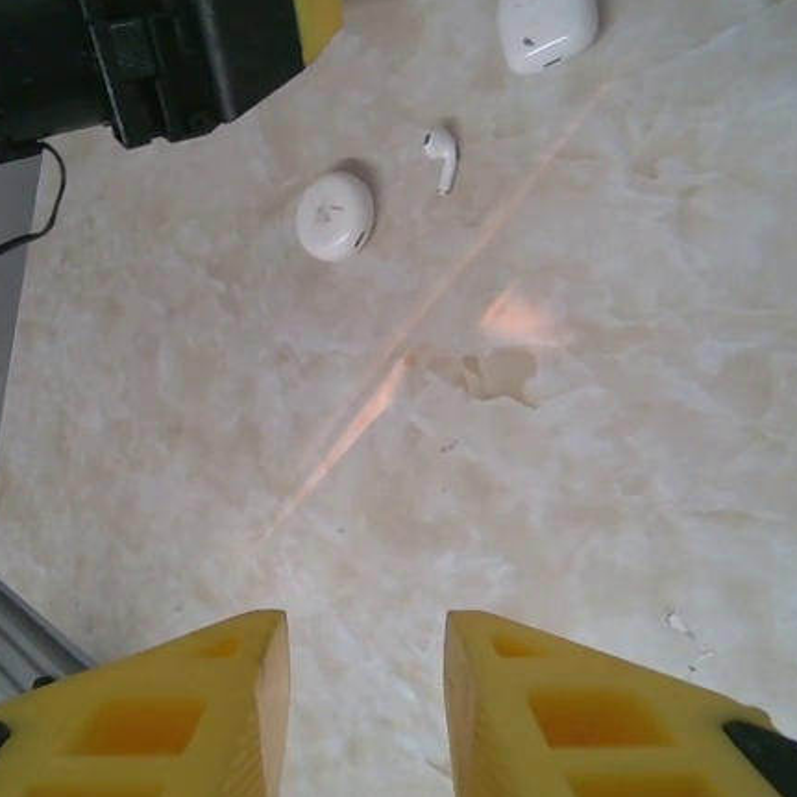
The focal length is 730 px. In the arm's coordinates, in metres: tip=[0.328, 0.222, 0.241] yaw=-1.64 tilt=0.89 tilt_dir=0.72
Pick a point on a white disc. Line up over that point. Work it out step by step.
White disc: at (335, 209)
Going straight down, the gripper lands at: (776, 529)
Gap right in the image ≈ -0.197 m
Gap up in the image ≈ 0.161 m
Image right, in the arm's axes = (cos(yaw), sin(yaw)) = (cos(-1.64), sin(-1.64)) = (-0.069, -0.998)
Image up, in the arm's axes = (-sin(yaw), cos(yaw)) = (0.998, -0.069)
Move = gap right × image right + gap up × image up = -0.197 × (-0.069, -0.998) + 0.161 × (0.998, -0.069) = (0.174, 0.185) m
Goal = tip + move = (0.328, 0.222) + (0.174, 0.185) = (0.502, 0.407) m
Length of the move = √(0.174² + 0.185²) = 0.254 m
Lined up already (within 0.02 m)? 0.254 ≥ 0.02, so no
